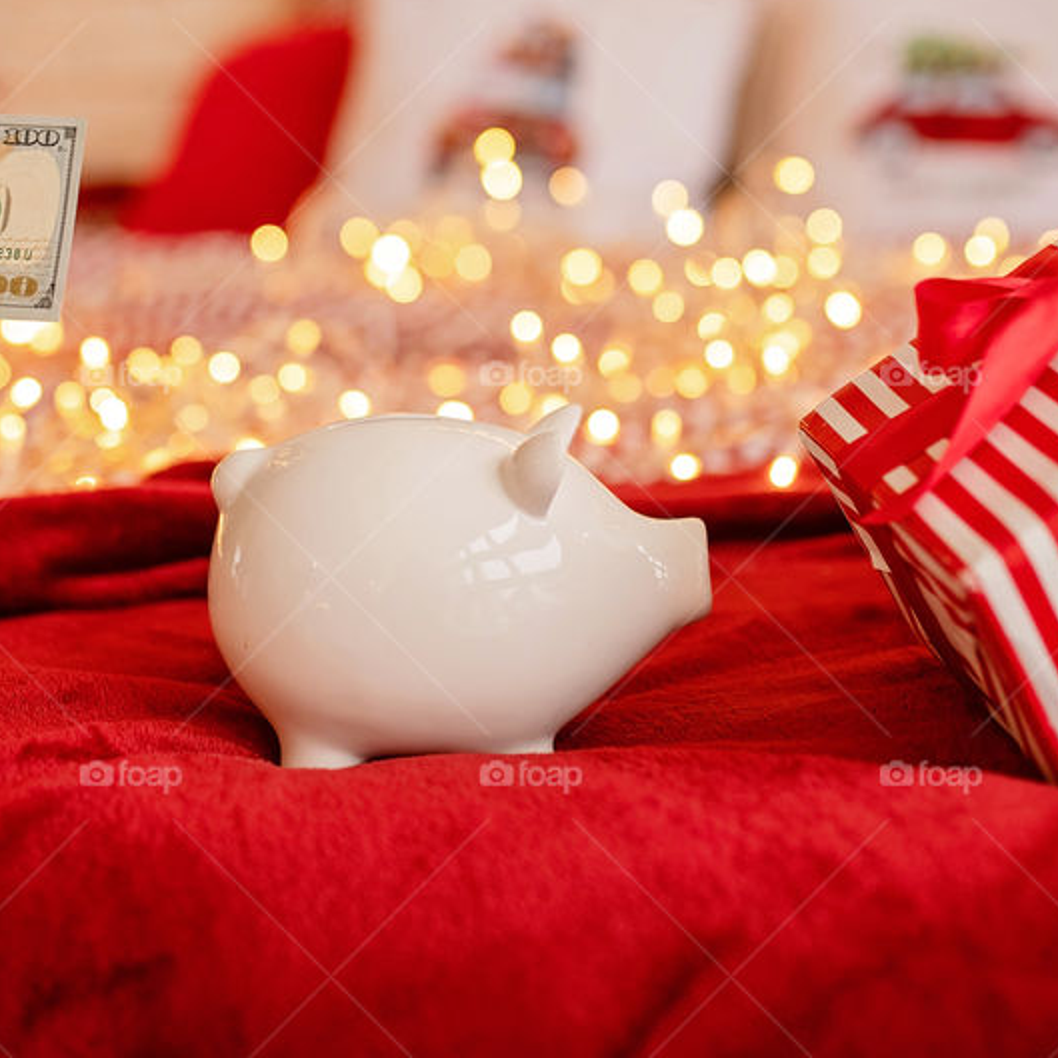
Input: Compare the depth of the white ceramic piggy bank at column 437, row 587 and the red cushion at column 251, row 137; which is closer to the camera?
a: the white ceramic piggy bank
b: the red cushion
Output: a: the white ceramic piggy bank
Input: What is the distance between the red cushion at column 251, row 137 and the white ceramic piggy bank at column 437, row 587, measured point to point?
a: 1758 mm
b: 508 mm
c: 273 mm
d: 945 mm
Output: d: 945 mm
